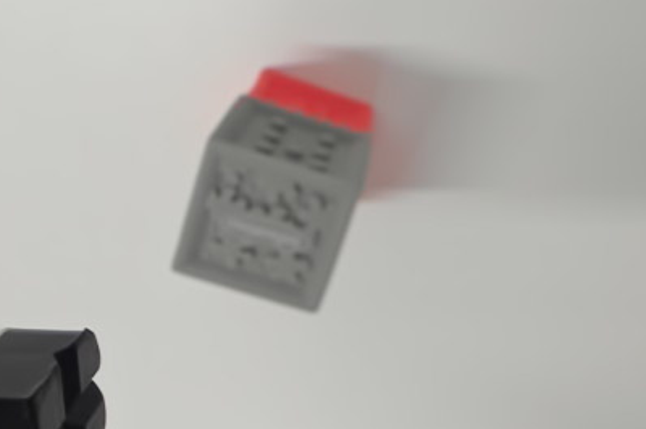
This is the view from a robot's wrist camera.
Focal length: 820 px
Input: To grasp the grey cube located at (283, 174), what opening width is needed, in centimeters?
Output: approximately 5.5 cm
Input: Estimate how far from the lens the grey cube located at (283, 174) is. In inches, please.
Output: approximately 11.3 in
